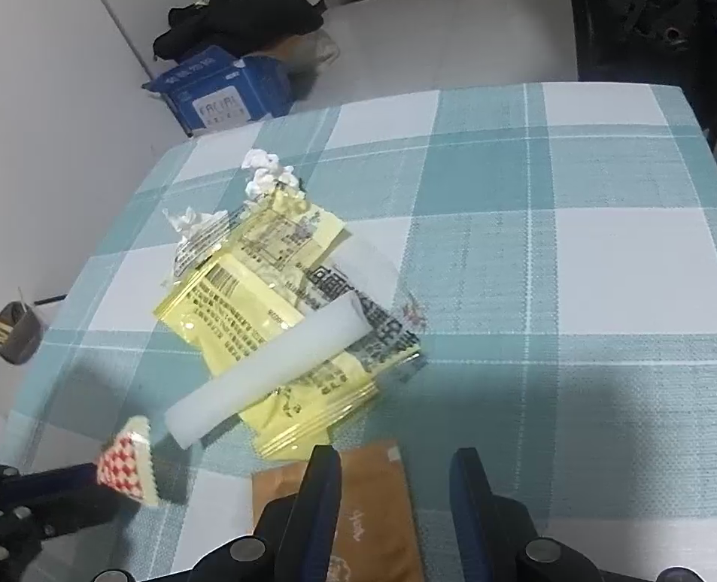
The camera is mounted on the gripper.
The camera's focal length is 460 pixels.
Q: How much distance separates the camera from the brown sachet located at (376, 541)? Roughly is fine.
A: Somewhere near 138mm.
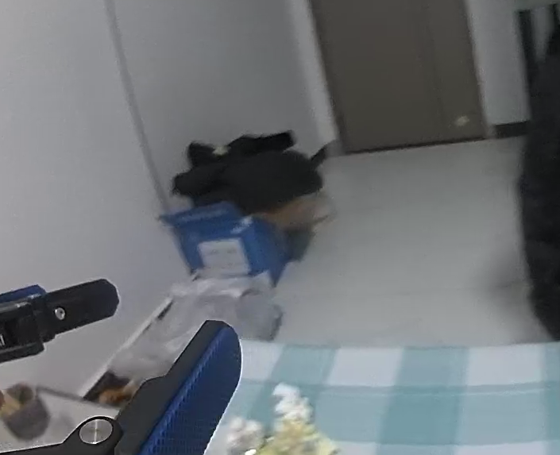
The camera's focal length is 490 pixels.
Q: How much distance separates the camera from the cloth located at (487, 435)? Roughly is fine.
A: Somewhere near 357mm.
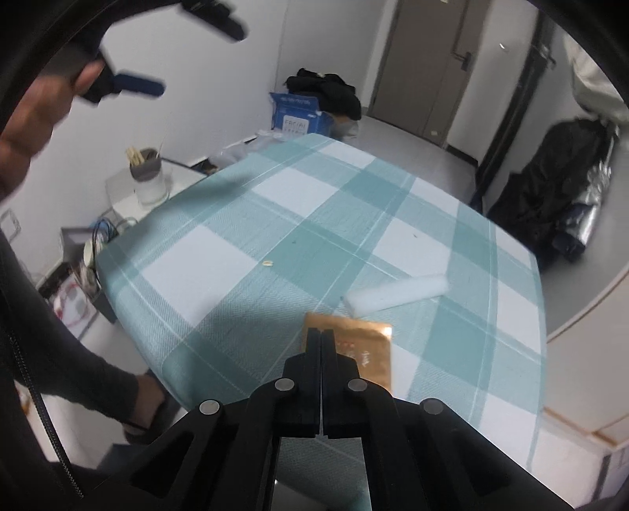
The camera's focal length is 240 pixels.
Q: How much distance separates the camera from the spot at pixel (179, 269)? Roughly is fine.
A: Somewhere near 169mm.
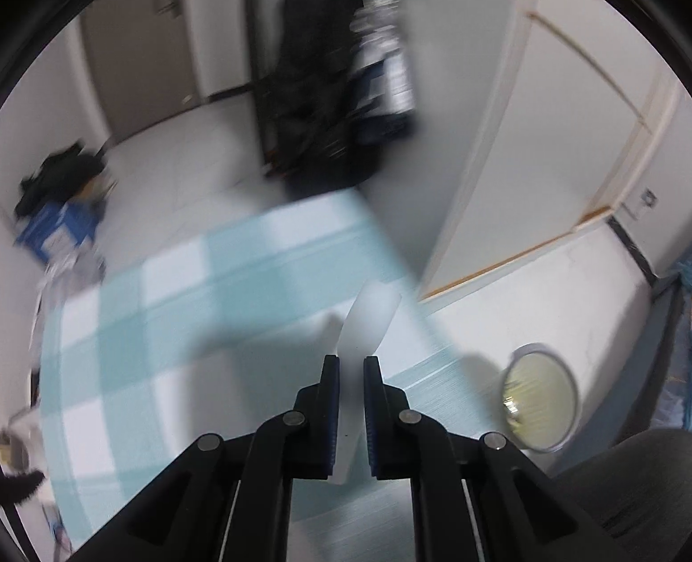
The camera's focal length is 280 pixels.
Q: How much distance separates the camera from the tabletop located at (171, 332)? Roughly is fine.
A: Somewhere near 212mm.
